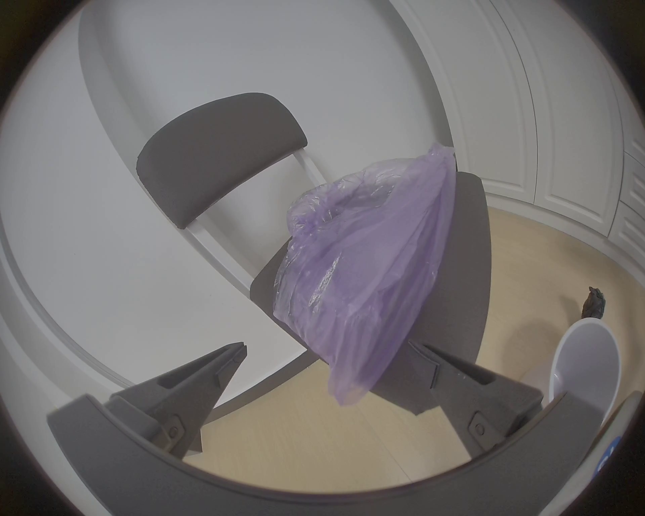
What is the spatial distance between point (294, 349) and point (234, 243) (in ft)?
1.43

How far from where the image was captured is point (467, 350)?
0.10m

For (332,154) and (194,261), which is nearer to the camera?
(194,261)

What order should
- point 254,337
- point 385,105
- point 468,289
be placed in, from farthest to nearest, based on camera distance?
point 385,105 → point 254,337 → point 468,289

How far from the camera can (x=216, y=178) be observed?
28.5cm

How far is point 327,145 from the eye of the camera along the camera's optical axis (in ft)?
2.00

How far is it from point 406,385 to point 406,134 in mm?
1036

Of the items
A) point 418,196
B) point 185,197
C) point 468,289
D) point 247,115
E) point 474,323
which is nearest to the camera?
point 474,323

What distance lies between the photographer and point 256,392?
55.9 centimetres

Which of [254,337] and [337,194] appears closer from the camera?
[337,194]

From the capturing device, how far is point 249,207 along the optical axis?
0.58 m

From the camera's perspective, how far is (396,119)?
676 millimetres

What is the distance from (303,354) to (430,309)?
1.767 feet

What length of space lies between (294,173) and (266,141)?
267mm

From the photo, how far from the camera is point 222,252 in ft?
1.08

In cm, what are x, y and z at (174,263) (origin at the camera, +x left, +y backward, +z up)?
(32.0, -30.6, -1.0)

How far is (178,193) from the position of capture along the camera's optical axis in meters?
0.24

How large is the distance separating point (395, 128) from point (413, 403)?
1.00 metres

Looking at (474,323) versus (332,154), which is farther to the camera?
(332,154)

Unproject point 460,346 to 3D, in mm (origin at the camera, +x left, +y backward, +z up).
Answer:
(-109, -106, -69)

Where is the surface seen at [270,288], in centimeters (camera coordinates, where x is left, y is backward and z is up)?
(9.0, -29.4, -5.1)

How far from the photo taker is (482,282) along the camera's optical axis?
0.13m

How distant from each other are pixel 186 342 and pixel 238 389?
299 mm
